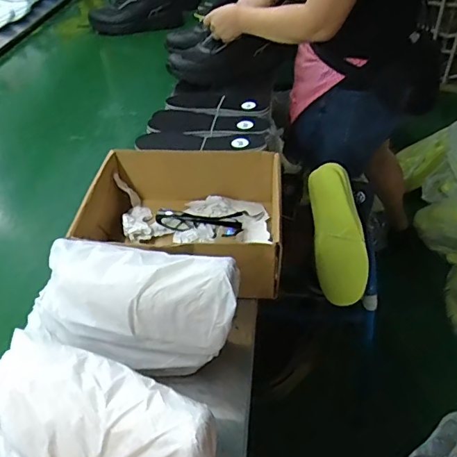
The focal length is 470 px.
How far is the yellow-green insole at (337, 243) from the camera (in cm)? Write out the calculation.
Endpoints: (332, 163), (345, 306)
Real size ≈ 29.9 cm
Size in the image = sqrt((345 - 332)^2 + (306 - 163)^2) = 144 px
Depth = focal length * real size / size in the image = 470 * 29.9 / 144 = 97.6 cm
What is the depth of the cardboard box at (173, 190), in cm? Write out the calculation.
Endpoints: (65, 235), (281, 235)
Real size ≈ 31.5 cm
Size in the image = 281 - 65 = 216 px
Depth = focal length * real size / size in the image = 470 * 31.5 / 216 = 68.5 cm
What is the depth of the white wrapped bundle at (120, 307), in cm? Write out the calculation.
Endpoints: (35, 300), (231, 324)
Real size ≈ 21.7 cm
Size in the image = sqrt((231 - 35)^2 + (324 - 300)^2) = 197 px
Depth = focal length * real size / size in the image = 470 * 21.7 / 197 = 51.8 cm
